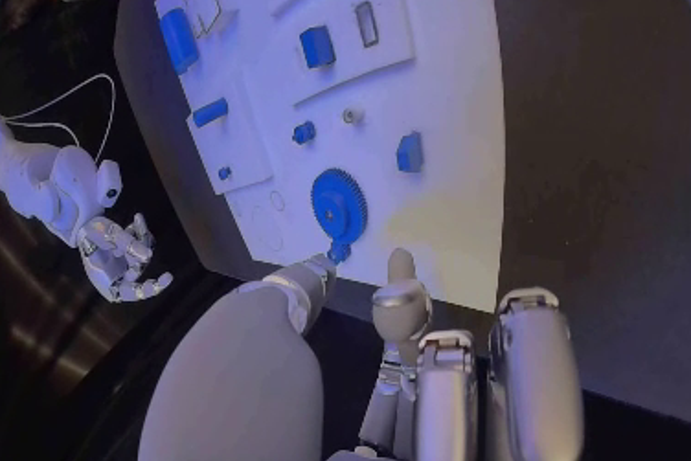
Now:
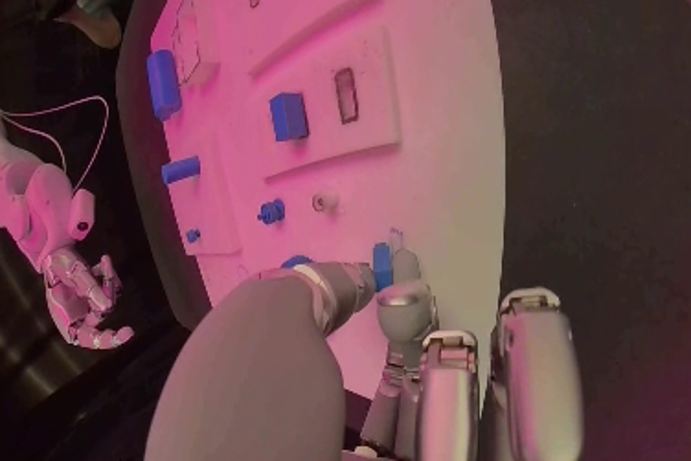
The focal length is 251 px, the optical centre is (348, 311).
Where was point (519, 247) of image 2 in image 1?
[520, 136]
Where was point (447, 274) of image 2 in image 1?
[462, 164]
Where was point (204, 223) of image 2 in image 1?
[235, 158]
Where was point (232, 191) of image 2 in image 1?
[261, 123]
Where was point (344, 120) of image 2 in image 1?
[366, 44]
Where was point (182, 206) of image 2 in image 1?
[210, 149]
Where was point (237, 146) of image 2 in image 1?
[265, 80]
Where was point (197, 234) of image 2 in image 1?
[228, 171]
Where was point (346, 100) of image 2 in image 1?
[366, 27]
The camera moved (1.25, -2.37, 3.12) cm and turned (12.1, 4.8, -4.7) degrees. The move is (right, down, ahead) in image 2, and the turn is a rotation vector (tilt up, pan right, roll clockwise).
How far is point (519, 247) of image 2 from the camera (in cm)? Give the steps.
Same point in image 1: (520, 136)
Lens distortion: too large to triangulate
Estimated depth ~ 10.9 cm
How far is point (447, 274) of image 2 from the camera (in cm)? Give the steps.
Same point in image 1: (462, 164)
Lens distortion: too large to triangulate
Estimated depth ~ 14.0 cm
